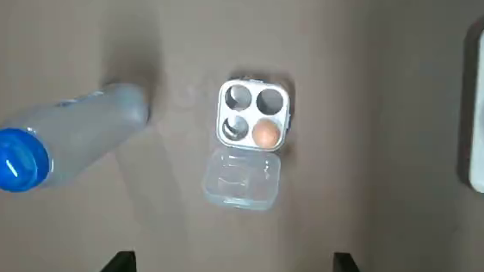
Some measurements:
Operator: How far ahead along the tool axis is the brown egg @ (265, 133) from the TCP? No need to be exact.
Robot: 336 mm
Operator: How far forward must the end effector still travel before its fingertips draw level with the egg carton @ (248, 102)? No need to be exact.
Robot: 368 mm
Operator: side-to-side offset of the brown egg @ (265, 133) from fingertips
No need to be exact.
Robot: right by 18 mm
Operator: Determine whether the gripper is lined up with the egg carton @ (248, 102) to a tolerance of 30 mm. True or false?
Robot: false
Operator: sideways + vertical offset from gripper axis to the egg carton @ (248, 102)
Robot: left by 8 mm, up by 77 mm
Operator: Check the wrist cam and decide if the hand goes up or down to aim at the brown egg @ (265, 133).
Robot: up
